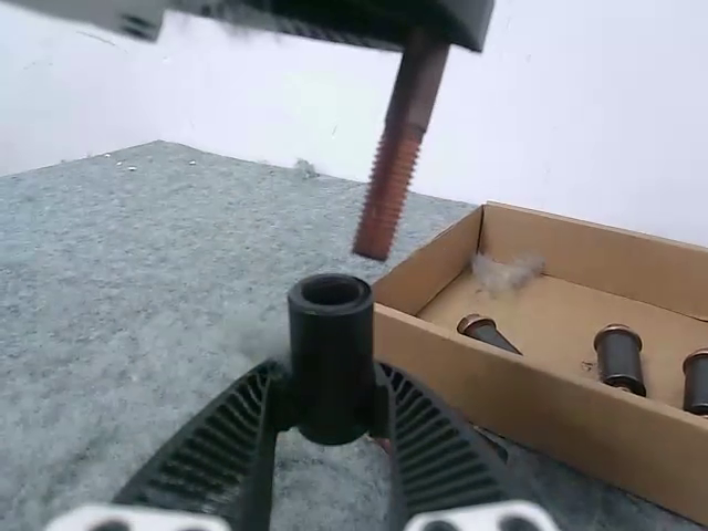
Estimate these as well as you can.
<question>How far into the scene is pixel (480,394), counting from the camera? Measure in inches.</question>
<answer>~7.9 in</answer>
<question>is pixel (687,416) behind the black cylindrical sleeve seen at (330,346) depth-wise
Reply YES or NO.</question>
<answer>YES</answer>
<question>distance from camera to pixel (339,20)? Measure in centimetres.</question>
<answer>~9.5 cm</answer>
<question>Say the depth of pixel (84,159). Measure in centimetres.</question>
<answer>~60.1 cm</answer>
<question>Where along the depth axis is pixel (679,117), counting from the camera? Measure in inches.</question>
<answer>~13.8 in</answer>
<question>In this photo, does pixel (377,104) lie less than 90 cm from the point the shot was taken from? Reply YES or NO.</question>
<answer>YES</answer>
